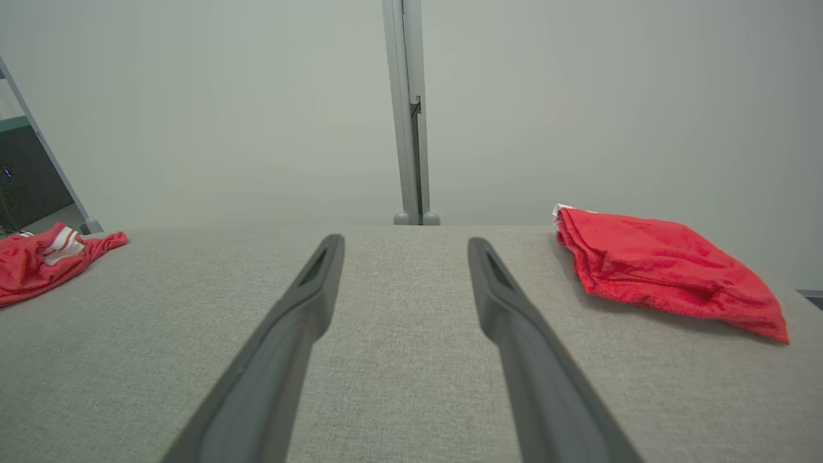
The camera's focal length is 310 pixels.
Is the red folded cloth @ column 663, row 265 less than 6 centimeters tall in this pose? yes
